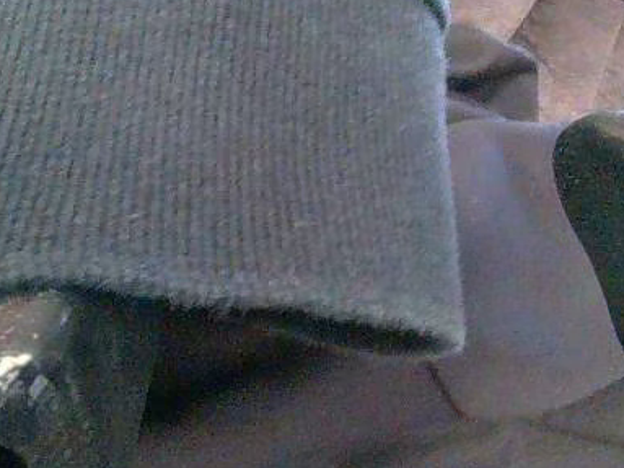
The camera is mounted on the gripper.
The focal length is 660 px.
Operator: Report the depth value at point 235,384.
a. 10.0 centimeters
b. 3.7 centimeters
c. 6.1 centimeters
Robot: a. 10.0 centimeters
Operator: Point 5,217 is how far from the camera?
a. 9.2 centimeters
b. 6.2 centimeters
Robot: b. 6.2 centimeters
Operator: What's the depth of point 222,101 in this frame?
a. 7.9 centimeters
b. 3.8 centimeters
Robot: a. 7.9 centimeters
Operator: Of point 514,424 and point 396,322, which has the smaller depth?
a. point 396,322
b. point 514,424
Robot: a. point 396,322
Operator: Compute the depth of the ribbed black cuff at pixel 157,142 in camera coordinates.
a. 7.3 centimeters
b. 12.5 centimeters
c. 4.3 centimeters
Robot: a. 7.3 centimeters
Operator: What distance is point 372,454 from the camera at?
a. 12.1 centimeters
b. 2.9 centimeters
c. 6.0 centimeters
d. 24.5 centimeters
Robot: a. 12.1 centimeters
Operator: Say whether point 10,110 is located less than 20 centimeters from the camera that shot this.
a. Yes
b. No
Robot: a. Yes
